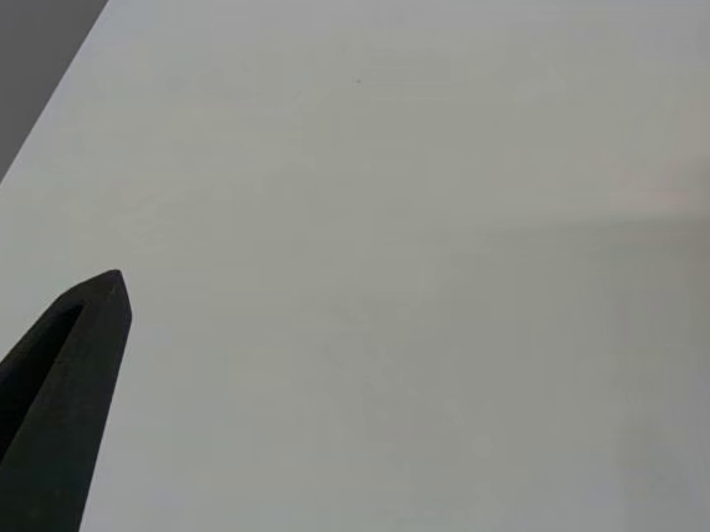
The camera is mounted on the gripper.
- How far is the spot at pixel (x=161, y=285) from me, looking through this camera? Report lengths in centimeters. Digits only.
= 40.9
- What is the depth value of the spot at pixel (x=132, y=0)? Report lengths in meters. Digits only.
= 0.661
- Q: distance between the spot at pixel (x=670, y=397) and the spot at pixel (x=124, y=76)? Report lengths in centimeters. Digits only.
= 41.7
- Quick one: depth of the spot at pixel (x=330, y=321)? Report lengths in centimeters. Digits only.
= 38.4
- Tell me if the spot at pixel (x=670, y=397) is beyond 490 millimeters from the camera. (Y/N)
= N.
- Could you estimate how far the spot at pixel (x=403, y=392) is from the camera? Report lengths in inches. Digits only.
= 13.7
